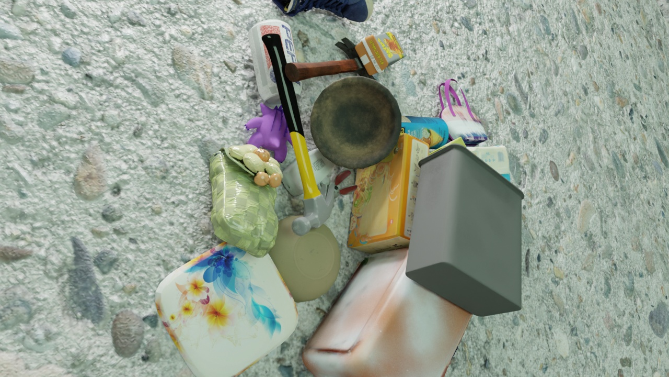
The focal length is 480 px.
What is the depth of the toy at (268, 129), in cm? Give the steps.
Opposite edges: (280, 105), (280, 162)
Actual span ≈ 9.9 cm
Apparent span = 162 - 105 = 57 px
Distance from the camera = focal length * actual span / apparent span = 480 * 9.9 / 57 = 83.4 cm
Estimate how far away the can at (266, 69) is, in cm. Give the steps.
Opposite edges: (264, 20), (279, 105)
Actual span ≈ 15.3 cm
Apparent span = sqrt((279 - 264)^2 + (105 - 20)^2) = 86 px
Distance from the camera = focal length * actual span / apparent span = 480 * 15.3 / 86 = 85.4 cm
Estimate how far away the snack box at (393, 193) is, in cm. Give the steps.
Opposite edges: (402, 133), (375, 253)
Actual span ≈ 22.9 cm
Apparent span = sqrt((402 - 375)^2 + (253 - 133)^2) = 123 px
Distance from the camera = focal length * actual span / apparent span = 480 * 22.9 / 123 = 89.4 cm
